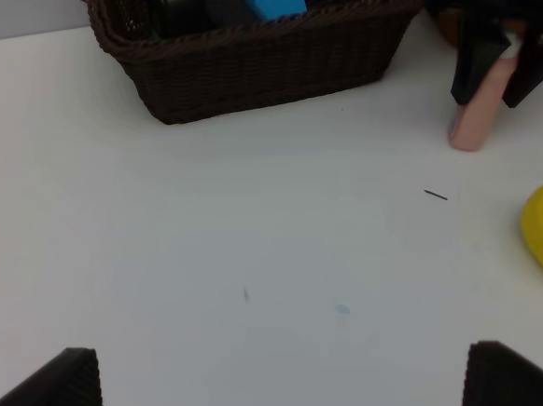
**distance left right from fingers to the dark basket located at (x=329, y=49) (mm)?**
Looks like 56 millimetres right.

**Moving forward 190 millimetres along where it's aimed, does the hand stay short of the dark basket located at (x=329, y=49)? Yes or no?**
yes

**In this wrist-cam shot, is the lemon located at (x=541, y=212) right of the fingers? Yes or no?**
yes

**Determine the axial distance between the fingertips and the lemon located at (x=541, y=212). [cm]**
Looks like 28.8 centimetres.

